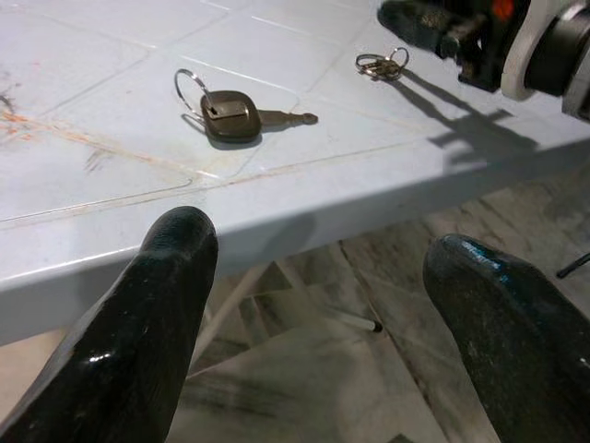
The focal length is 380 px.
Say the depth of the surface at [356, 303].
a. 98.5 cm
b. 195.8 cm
a. 98.5 cm
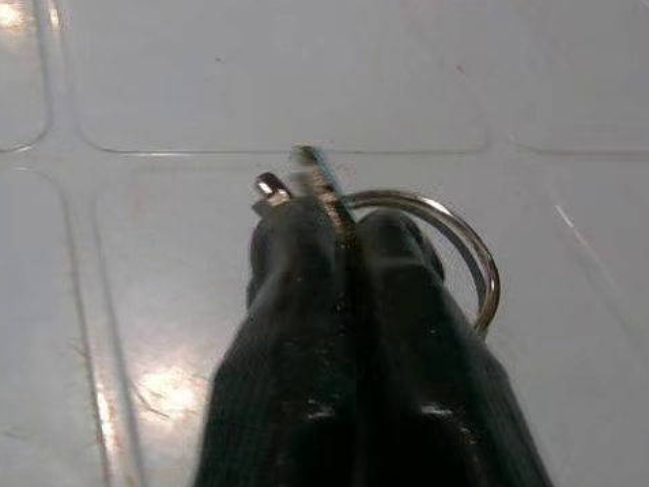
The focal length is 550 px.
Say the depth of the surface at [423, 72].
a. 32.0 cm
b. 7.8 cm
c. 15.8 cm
c. 15.8 cm
